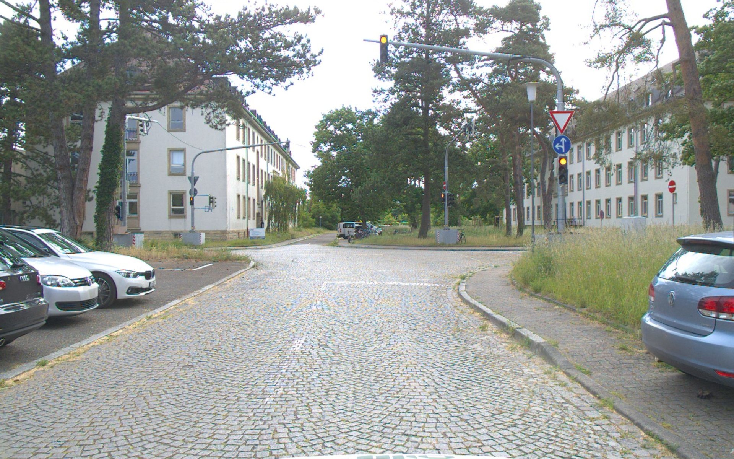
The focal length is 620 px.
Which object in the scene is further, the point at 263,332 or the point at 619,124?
the point at 619,124

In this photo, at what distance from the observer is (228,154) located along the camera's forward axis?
53564 millimetres

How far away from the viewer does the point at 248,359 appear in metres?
7.03

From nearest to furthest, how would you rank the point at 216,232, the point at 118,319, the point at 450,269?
the point at 118,319, the point at 450,269, the point at 216,232

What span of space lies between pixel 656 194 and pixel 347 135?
100ft

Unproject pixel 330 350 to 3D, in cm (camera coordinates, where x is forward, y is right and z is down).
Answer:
(762, -53, 146)

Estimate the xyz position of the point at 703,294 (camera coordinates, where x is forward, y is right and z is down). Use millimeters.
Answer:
(5288, 2832, 560)

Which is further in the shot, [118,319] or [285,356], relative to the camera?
[118,319]

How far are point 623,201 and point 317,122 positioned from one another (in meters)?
33.9

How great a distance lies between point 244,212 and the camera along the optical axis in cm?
6140

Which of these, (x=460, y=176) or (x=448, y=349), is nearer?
(x=448, y=349)

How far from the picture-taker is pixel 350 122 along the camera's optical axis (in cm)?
6297

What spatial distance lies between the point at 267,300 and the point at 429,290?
417 centimetres

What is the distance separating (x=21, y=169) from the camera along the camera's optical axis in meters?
44.8

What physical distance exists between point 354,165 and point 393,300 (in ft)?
156

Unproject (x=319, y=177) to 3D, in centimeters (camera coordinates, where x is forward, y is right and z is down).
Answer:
(6194, -537, -463)

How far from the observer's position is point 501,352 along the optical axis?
7.65 meters

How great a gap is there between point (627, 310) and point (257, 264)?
18120 millimetres

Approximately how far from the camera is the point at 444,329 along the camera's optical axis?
29.8 ft

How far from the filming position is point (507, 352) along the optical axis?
7688 millimetres

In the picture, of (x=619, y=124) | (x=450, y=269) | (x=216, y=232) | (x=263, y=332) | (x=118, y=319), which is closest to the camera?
(x=263, y=332)

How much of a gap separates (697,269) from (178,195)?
5397cm

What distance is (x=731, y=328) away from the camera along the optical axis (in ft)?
16.4
